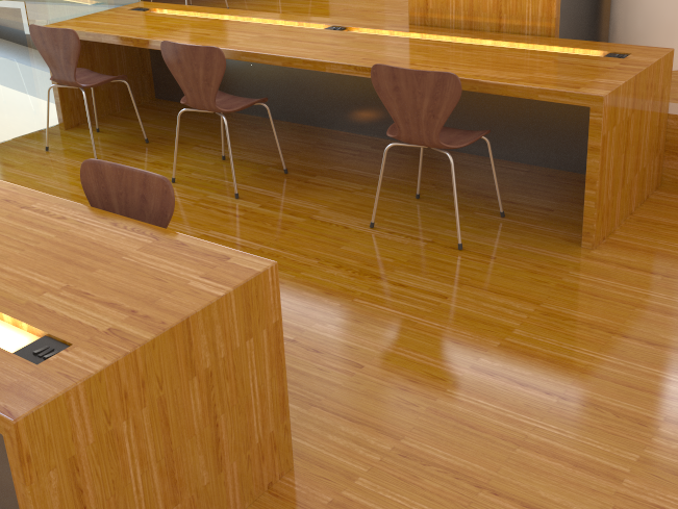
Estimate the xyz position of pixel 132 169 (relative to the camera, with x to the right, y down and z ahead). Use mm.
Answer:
(-583, -241, 2578)

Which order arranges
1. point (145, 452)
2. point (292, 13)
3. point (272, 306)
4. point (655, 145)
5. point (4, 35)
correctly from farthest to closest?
point (292, 13)
point (4, 35)
point (655, 145)
point (272, 306)
point (145, 452)

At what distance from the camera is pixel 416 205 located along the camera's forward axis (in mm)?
4012

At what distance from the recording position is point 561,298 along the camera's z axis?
10.6 ft

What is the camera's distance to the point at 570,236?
3663 millimetres

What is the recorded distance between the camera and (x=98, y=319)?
198cm

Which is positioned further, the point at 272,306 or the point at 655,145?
the point at 655,145

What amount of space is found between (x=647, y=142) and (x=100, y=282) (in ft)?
8.23

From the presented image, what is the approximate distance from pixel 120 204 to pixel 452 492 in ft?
3.97

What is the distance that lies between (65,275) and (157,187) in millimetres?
438

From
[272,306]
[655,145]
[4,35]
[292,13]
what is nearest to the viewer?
[272,306]

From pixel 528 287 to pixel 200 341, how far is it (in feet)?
5.25

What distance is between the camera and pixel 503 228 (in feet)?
12.3

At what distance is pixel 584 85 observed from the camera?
3.41m

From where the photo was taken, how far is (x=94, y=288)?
6.93ft

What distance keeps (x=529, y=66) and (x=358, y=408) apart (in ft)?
5.63

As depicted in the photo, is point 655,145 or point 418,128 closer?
point 418,128

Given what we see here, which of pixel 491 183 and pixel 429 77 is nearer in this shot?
pixel 429 77

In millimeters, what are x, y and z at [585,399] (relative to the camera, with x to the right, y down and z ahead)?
(700, 410, 2693)

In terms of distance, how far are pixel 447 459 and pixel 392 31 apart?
99.4 inches

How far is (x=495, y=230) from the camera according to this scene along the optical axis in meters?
3.75

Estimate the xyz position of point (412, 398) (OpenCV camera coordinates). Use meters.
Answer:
(0.21, 0.42, 2.73)

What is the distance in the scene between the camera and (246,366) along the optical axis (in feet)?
7.20
